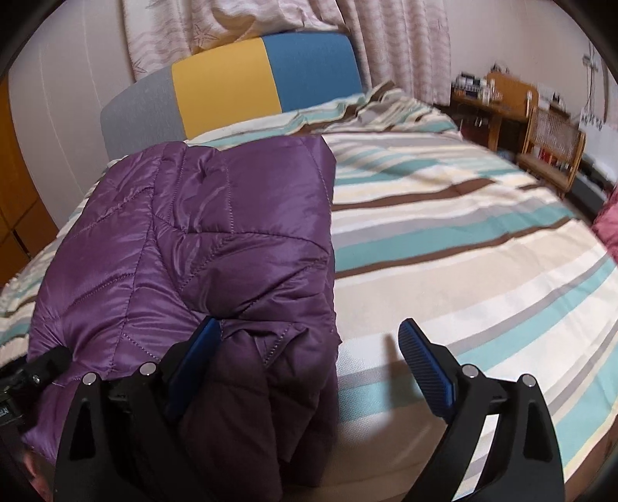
[request] How far from the camera would you say the headboard at column 247, row 93 is? Give it in inches. A rough figure will do. Use a full sentence.
[reply] In this image, the depth of the headboard at column 247, row 93 is roughly 28 inches.
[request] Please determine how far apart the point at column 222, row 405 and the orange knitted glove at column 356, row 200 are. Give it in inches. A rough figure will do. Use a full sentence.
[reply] I don't see an orange knitted glove.
[request] Find a purple quilted jacket and give the pixel.
[reply] column 185, row 247
[request] The point at column 276, row 241 or the point at column 245, row 116: which one is nearer the camera? Use a full sentence.
[reply] Looking at the point at column 276, row 241 and the point at column 245, row 116, what sits nearer the lens is the point at column 276, row 241.
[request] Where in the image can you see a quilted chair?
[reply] I can't spot any quilted chair.
[request] Give a pixel on the bed, and its distance along the optical axis in inches.
[reply] column 483, row 270, 6 inches
